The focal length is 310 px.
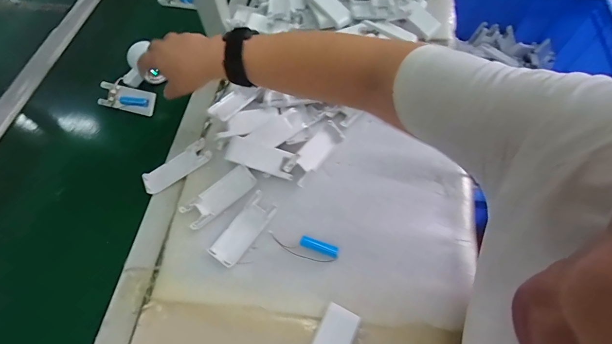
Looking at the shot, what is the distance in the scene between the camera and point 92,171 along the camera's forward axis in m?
0.583

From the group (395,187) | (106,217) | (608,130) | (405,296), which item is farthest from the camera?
(106,217)

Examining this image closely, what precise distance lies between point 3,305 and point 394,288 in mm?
562

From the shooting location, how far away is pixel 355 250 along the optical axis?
41.5cm

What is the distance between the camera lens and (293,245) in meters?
0.411

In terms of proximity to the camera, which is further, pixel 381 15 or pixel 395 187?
pixel 381 15

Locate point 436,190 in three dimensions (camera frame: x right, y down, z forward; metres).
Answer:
(0.185, 0.026, 0.447)

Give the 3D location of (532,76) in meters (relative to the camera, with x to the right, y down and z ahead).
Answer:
(0.169, -0.071, 0.235)

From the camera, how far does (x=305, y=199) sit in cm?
44.0

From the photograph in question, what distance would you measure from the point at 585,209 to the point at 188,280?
391 mm

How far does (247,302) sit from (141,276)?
144 millimetres

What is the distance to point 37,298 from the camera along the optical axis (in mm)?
493

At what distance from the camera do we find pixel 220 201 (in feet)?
1.415

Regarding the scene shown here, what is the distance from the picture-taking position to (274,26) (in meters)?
0.550

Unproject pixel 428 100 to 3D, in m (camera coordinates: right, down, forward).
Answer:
(0.109, -0.063, 0.279)

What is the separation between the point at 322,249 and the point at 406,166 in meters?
0.178

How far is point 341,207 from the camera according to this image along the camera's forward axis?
1.442ft

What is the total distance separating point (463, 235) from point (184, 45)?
42.9cm

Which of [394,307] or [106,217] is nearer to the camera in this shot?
[394,307]

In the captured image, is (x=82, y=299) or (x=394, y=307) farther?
(x=82, y=299)

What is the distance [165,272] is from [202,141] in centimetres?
19.2

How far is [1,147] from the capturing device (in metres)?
0.516

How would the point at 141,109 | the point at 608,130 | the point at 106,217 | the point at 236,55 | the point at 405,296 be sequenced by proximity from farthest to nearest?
the point at 106,217 → the point at 141,109 → the point at 405,296 → the point at 236,55 → the point at 608,130
